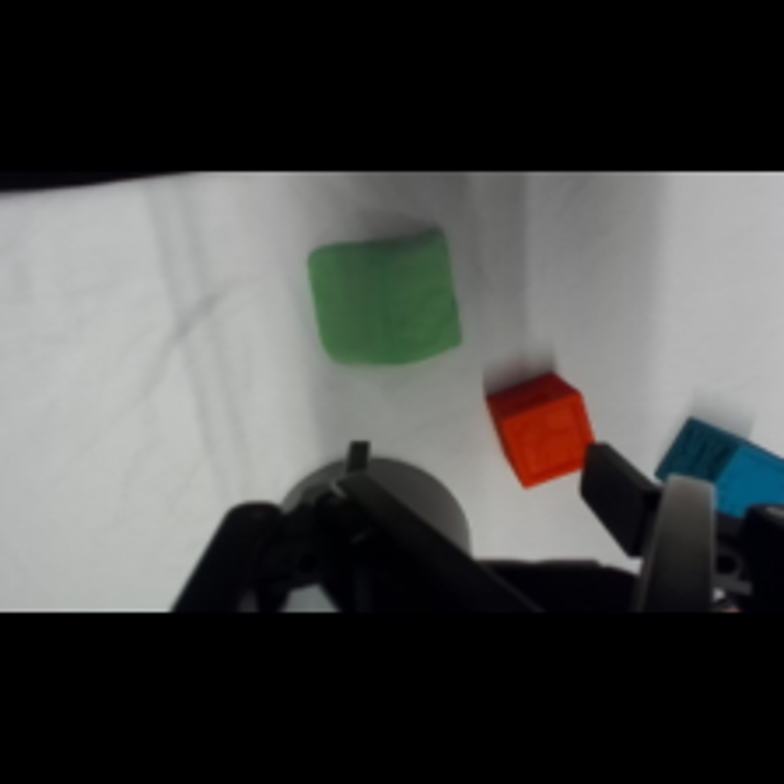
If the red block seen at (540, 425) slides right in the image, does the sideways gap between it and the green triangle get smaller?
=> no
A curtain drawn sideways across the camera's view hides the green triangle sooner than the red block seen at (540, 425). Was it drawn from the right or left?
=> left
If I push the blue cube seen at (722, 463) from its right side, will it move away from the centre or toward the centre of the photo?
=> toward the centre
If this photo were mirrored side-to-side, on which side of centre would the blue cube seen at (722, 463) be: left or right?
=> left
